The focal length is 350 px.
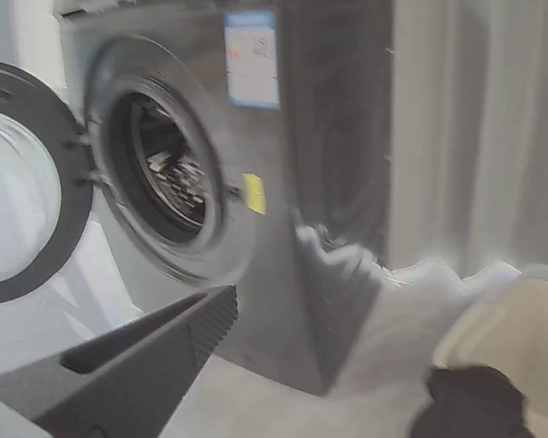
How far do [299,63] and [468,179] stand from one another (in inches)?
21.81

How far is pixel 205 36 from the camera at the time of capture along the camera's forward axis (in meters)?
0.400

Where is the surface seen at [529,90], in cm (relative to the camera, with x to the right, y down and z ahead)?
(53.8, -25.5, 56.9)

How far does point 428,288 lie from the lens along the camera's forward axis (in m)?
0.901

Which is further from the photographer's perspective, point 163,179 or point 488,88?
point 163,179

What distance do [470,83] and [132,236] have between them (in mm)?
801

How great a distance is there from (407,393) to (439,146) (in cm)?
56.0

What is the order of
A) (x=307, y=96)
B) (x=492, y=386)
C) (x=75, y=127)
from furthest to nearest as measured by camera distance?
(x=75, y=127), (x=307, y=96), (x=492, y=386)

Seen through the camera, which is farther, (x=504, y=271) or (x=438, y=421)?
(x=504, y=271)

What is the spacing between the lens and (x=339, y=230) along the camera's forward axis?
1.951 feet

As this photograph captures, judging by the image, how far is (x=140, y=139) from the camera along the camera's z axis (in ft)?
2.443

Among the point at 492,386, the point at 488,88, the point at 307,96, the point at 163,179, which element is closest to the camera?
the point at 492,386

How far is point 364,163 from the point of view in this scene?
2.061 ft

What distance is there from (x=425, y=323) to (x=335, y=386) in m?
0.266

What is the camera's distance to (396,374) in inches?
28.20

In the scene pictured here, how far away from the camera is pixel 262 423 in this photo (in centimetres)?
68.9

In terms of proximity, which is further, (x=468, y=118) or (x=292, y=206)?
(x=468, y=118)

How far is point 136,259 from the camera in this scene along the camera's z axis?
830 mm

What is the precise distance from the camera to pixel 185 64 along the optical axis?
17.47 inches

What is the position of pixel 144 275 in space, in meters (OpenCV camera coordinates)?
(-0.301, 0.137, 0.852)

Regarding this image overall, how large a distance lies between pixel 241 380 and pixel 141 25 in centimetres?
69.8

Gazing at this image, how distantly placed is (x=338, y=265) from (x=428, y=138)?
376 millimetres

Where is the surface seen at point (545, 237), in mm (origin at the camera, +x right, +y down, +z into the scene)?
(647, 87, 698)
